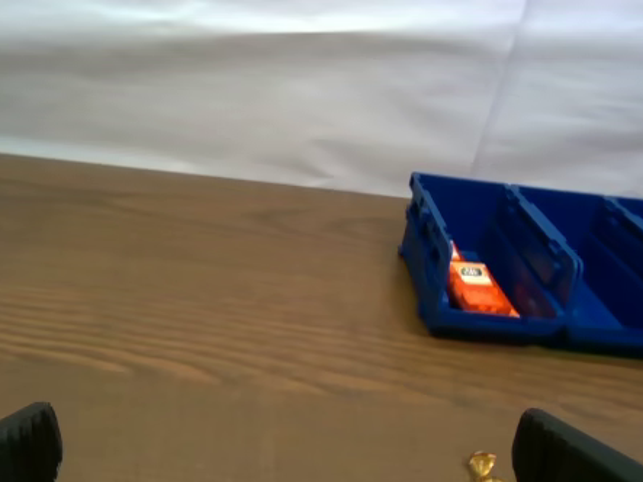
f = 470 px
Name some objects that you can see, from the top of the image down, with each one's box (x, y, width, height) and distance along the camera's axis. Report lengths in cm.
1. blue plastic bin: [399, 173, 182, 168]; 47.1 cm
2. orange snack package: [449, 244, 71, 72]; 38.7 cm

